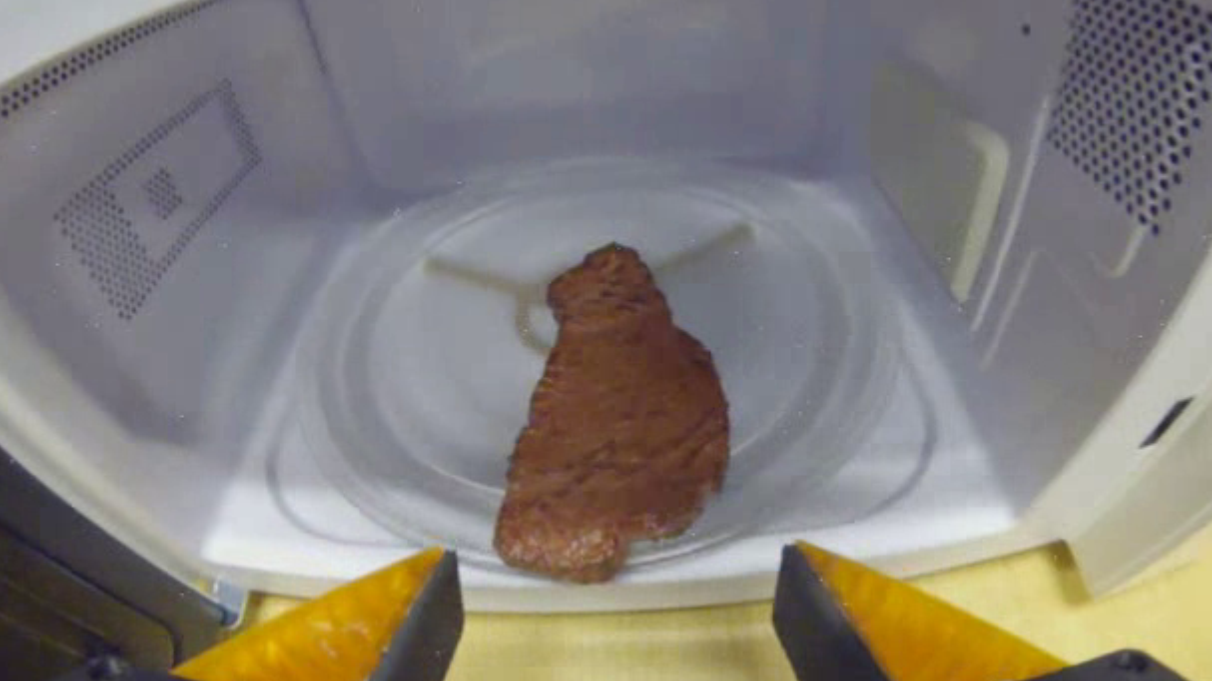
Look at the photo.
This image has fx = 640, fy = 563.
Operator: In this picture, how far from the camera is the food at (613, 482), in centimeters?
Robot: 20.9 cm.
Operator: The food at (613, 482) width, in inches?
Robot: 2.9 in.
